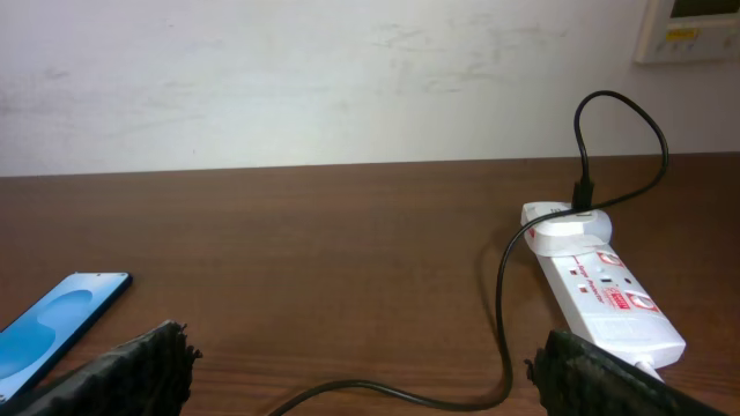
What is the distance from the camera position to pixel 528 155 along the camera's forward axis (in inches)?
23.79

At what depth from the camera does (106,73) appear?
585 millimetres

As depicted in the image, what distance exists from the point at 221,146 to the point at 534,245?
0.510 metres

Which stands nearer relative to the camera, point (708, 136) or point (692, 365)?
point (692, 365)

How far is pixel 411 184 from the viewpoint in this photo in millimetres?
551

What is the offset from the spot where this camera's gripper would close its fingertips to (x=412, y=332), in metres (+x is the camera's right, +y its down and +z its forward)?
(0.038, 0.069, 0.216)

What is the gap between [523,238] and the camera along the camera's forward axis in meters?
0.415

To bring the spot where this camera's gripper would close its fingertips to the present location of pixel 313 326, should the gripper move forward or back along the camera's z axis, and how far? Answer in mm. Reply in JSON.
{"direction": "forward", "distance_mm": 229}

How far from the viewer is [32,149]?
2.161ft

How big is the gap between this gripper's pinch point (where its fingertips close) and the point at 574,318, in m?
0.261

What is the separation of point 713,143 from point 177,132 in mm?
857

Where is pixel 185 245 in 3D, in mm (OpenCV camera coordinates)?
(-217, 47, 448)

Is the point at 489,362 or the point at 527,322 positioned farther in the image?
the point at 527,322

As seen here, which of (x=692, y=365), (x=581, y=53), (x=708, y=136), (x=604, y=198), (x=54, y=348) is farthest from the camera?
(x=708, y=136)

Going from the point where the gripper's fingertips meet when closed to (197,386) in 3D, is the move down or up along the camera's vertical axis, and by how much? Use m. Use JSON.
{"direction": "down", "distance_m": 0.100}

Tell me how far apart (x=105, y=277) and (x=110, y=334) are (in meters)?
0.084

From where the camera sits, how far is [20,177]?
685 mm

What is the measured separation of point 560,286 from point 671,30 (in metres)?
0.422

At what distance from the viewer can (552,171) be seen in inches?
22.00

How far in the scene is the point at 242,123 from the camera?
610mm

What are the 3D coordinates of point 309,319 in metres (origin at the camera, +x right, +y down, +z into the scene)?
(-0.051, 0.099, 0.331)

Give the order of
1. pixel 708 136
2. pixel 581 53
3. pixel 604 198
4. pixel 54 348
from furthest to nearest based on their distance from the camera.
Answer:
pixel 708 136, pixel 581 53, pixel 604 198, pixel 54 348

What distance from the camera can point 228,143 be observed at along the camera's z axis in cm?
63.0

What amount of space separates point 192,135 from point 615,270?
2.023 feet

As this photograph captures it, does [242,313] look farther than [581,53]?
No

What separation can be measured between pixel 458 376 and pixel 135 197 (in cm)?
54.1

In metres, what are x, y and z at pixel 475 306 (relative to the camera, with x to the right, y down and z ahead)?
(0.097, 0.089, 0.331)
